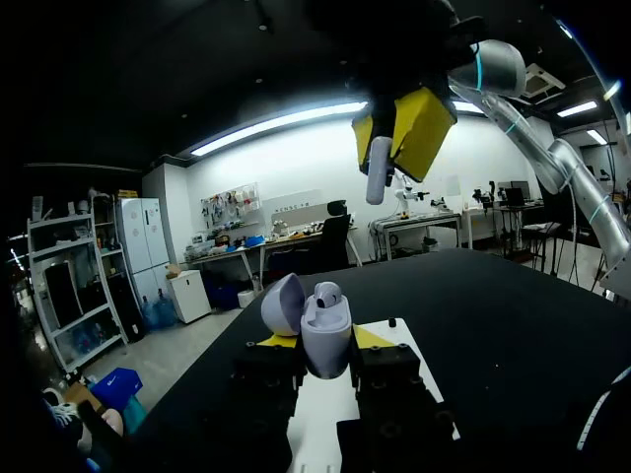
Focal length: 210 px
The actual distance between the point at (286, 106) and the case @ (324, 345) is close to 317 centimetres.
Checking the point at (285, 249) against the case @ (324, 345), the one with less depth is the case @ (324, 345).
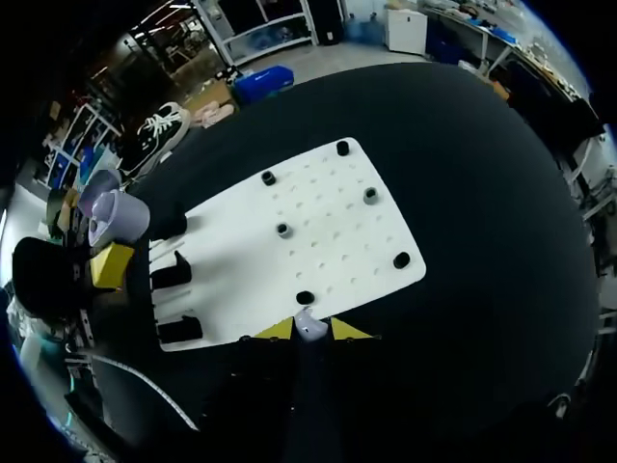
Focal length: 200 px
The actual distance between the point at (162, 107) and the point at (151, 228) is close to 65 centimetres.
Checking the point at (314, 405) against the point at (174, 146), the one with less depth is the point at (314, 405).
